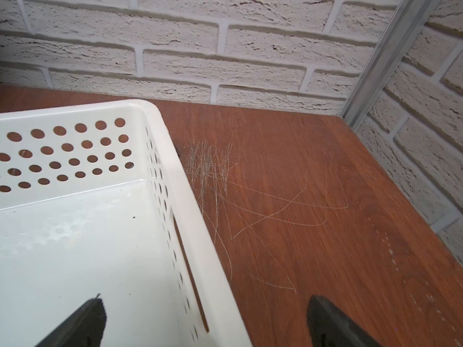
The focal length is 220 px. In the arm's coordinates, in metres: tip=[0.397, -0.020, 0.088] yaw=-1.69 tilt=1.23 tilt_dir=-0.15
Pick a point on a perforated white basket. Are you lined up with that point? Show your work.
Perforated white basket: pixel (27, 116)
Where the gripper would land, going straight down: (208, 313)
Error right in the picture ≈ -0.152 m
Error up in the picture ≈ 0.133 m
Picture right, in the arm's axes = (cos(yaw), sin(yaw)) = (cos(-1.69), sin(-1.69)) = (-0.119, -0.993)
Picture up, in the arm's axes = (-sin(yaw), cos(yaw)) = (0.993, -0.119)
Move = error right × picture right + error up × picture up = -0.152 × (-0.119, -0.993) + 0.133 × (0.993, -0.119) = (0.150, 0.135) m
Target = tip + move = (0.397, -0.020) + (0.150, 0.135) = (0.547, 0.115) m
Length of the move = √(0.150² + 0.135²) = 0.202 m
Lined up (within 0.02 m)? 0.202 ≥ 0.02, so no
